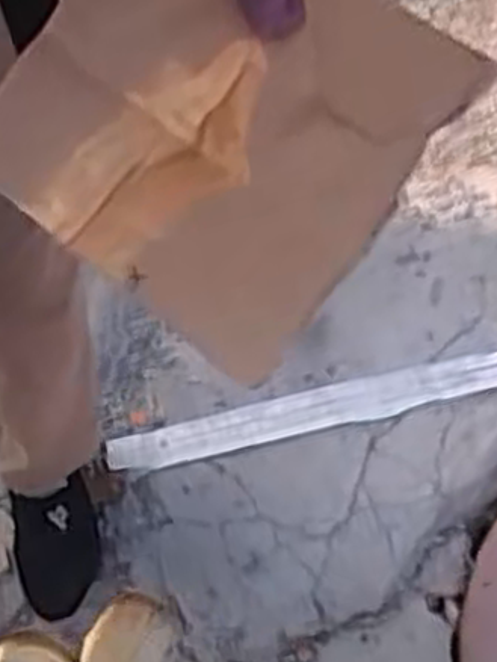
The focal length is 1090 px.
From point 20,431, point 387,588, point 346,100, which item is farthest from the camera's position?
point 387,588

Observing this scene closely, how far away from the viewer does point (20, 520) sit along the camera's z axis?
1.04 meters

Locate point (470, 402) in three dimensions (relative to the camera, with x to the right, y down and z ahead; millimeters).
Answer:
(233, 78, 1180)

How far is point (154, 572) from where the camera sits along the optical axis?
3.523 feet

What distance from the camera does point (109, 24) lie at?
44.4 cm

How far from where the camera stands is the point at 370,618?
1070mm

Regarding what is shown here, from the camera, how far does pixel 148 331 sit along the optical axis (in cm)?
118.8

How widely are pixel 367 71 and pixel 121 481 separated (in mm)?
754

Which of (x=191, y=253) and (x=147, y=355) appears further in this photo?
(x=147, y=355)

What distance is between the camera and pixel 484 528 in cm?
113.1

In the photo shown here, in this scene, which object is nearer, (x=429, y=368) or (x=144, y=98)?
(x=144, y=98)

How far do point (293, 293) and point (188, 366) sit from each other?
749 millimetres

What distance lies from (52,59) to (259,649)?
0.74 metres

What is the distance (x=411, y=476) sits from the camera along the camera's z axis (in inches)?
45.00

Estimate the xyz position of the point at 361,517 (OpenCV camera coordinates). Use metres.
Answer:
(0.116, 0.191, 1.120)

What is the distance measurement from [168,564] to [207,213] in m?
0.70

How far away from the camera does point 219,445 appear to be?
3.765 ft

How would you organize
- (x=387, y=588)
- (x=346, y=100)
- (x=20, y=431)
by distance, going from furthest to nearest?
1. (x=387, y=588)
2. (x=20, y=431)
3. (x=346, y=100)

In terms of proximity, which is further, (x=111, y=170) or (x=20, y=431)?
(x=20, y=431)

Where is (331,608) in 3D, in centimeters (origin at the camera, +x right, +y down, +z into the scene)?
(8.4, 27.5, 107.1)

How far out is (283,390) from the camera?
1.17m

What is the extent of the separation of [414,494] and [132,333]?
34.4 cm

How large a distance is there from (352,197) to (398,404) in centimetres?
77.2
